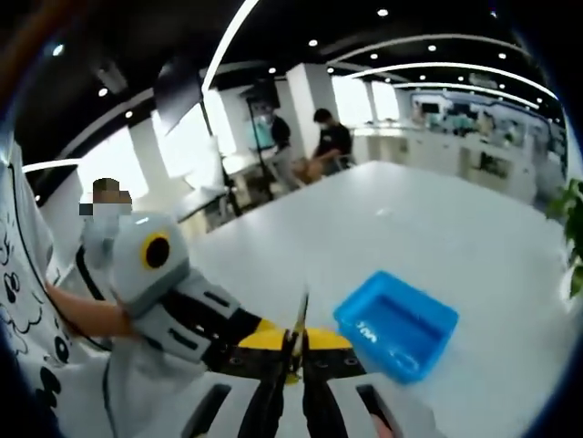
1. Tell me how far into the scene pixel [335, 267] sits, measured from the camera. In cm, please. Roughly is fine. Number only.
42
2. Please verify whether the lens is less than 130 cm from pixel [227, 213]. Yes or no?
No
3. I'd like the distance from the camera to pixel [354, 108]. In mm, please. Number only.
3976
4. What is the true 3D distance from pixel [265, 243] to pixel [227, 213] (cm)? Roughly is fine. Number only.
160
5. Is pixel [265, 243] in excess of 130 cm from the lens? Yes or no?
No
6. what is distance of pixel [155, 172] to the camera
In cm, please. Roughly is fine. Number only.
289
